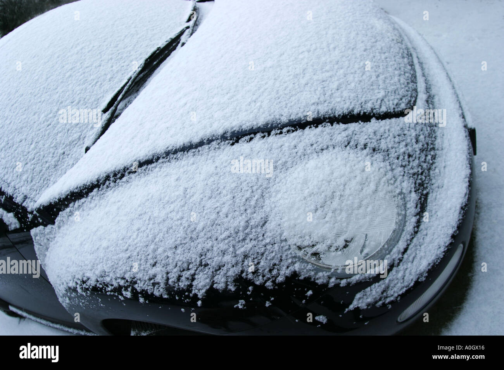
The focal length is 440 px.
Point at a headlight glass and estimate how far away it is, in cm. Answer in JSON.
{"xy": [342, 210], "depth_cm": 93.8}
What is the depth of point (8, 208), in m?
1.11
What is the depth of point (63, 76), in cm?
126.5
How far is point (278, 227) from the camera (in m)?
0.93
